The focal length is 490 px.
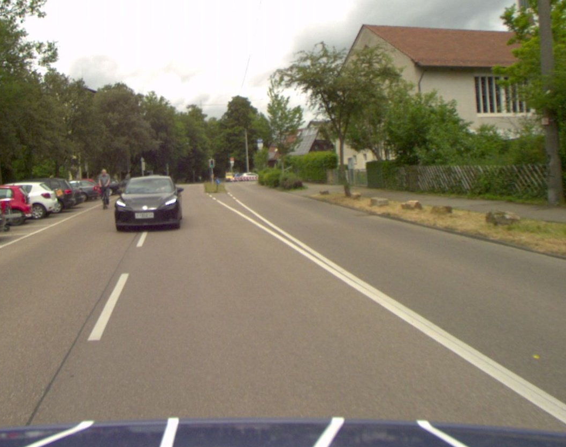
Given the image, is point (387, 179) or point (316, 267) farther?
point (387, 179)

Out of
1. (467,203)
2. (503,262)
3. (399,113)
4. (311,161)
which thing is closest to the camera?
(503,262)

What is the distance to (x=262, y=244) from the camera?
11355mm

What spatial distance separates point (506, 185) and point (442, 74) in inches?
1206

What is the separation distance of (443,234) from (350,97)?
976 centimetres

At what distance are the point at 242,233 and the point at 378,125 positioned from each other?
17033mm

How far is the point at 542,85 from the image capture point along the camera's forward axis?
14.4 m

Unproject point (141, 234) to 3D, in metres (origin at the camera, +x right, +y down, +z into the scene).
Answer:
(-3.95, 0.34, 12.88)

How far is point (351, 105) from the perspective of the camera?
827 inches

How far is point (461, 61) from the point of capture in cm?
4564

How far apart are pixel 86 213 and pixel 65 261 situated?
12.8 metres

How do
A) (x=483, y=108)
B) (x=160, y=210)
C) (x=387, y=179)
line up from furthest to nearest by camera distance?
(x=483, y=108), (x=387, y=179), (x=160, y=210)

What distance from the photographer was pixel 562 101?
14220 millimetres

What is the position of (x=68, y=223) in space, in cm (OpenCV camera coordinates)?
(-785, 8, 1645)

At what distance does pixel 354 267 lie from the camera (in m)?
8.78

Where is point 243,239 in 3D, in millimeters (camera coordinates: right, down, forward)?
(-1097, 383, 12048)

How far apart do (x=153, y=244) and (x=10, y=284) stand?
13.9 ft

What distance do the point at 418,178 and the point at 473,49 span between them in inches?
1231

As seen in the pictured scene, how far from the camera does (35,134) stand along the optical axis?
29.9 m

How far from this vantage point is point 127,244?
36.8 ft

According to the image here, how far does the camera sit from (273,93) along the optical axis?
3749cm

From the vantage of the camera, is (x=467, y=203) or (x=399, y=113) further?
(x=399, y=113)

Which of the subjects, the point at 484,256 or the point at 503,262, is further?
the point at 484,256
